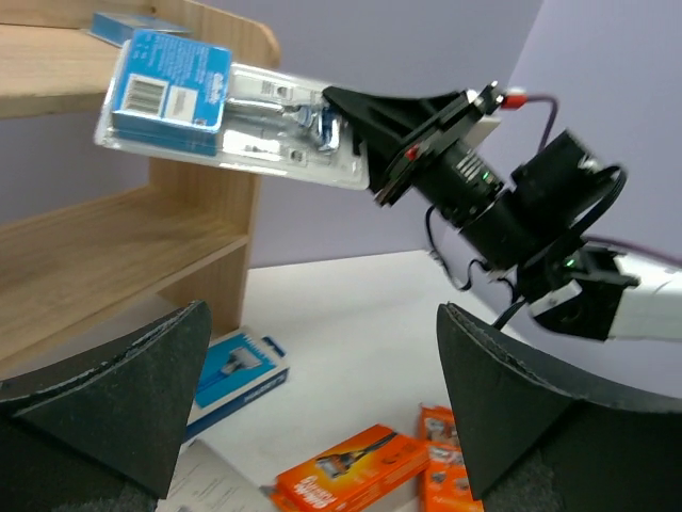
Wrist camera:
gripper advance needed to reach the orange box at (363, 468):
4.6 centimetres.
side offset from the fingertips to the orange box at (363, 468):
3.5 centimetres right.
